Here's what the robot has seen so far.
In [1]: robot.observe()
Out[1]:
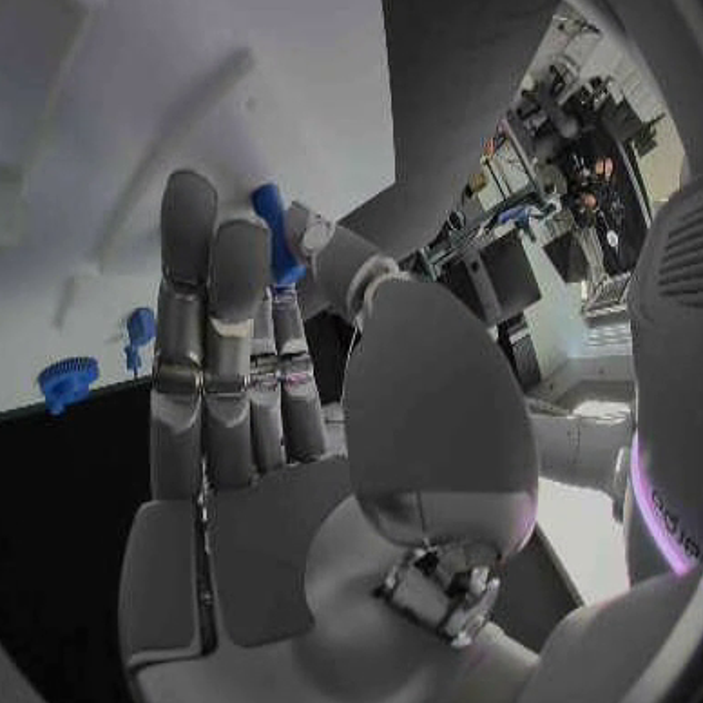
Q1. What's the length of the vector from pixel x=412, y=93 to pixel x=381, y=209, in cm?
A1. around 13.7 centimeters

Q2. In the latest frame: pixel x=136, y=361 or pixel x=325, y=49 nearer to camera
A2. pixel x=325, y=49

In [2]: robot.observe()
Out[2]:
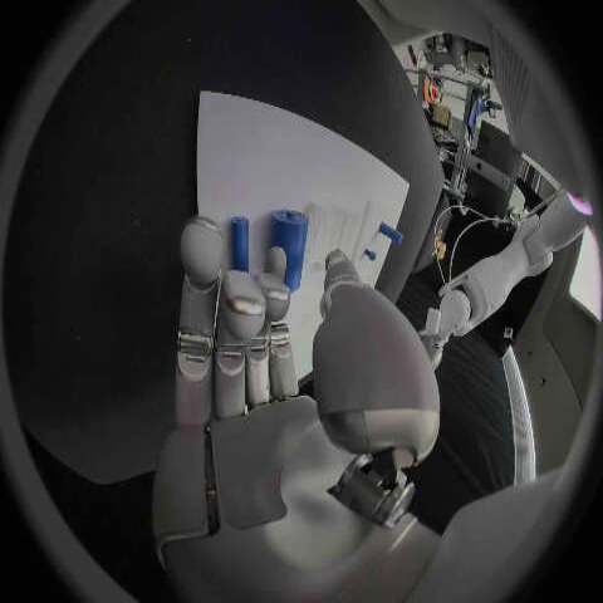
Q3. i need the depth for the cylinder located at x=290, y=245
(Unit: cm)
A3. around 14.0 centimeters

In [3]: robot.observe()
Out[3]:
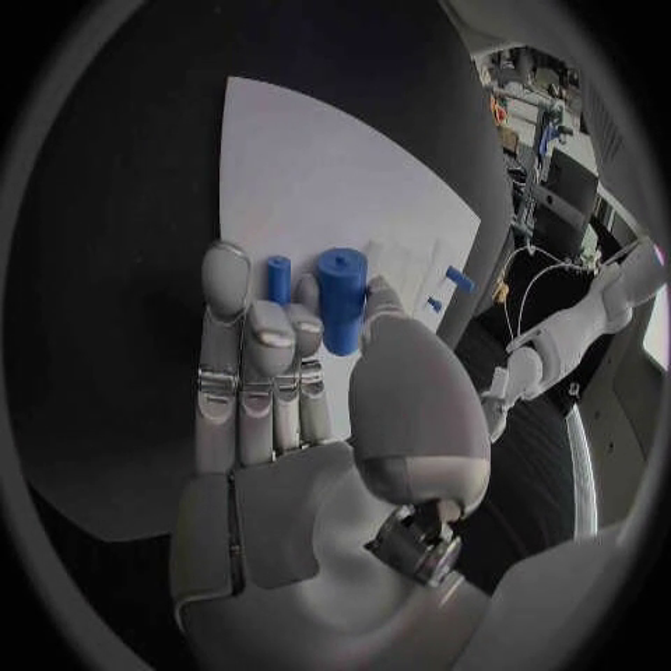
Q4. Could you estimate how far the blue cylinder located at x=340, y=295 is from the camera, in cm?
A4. around 12.1 centimeters

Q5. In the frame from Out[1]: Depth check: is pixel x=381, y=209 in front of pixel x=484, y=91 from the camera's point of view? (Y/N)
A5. N

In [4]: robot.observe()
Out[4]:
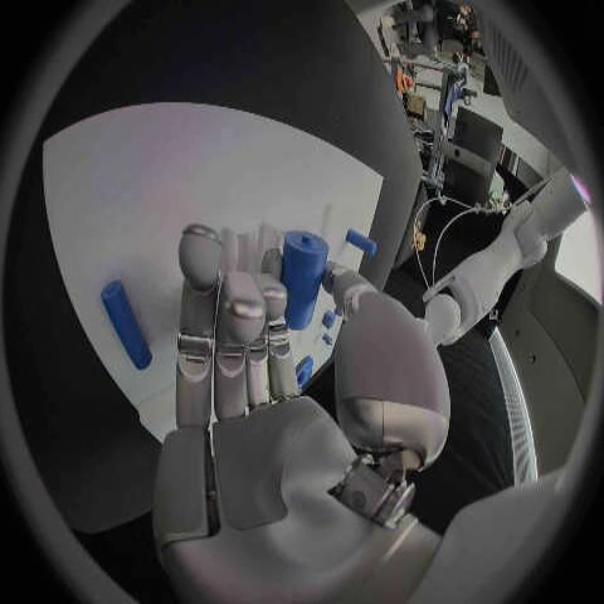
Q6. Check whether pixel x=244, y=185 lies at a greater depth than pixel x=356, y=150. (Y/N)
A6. N

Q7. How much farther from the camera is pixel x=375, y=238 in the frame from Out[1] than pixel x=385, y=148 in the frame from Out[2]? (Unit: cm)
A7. 12.7 centimeters

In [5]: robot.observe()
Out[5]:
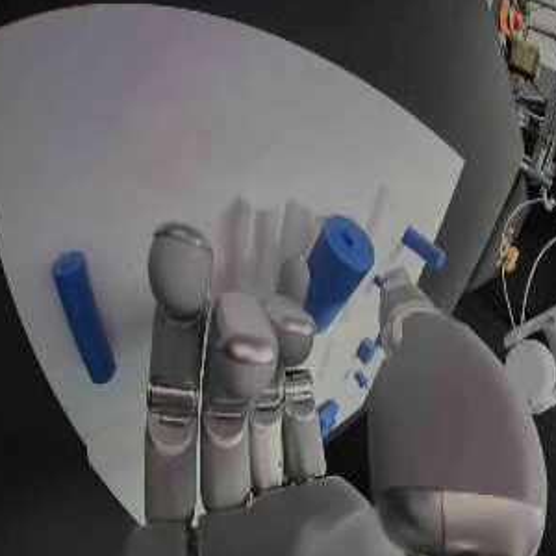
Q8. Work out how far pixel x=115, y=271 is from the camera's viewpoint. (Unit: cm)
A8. around 10.6 centimeters

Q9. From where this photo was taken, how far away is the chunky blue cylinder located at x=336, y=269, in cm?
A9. around 13.6 centimeters

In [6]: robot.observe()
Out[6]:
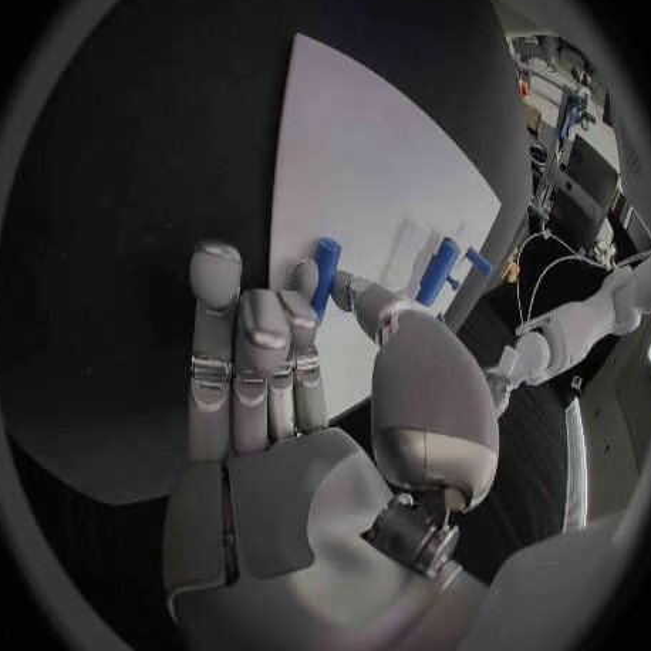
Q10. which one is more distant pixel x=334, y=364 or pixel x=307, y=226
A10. pixel x=334, y=364

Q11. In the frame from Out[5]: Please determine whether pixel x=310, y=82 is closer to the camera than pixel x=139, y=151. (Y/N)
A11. N

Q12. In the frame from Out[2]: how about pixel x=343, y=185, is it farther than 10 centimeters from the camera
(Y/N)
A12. Y

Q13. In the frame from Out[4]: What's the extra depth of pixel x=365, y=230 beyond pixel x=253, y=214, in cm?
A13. around 15.2 centimeters

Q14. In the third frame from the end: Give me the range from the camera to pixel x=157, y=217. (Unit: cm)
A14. around 7.4 centimeters

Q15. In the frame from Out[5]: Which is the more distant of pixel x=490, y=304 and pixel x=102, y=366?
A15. pixel x=490, y=304

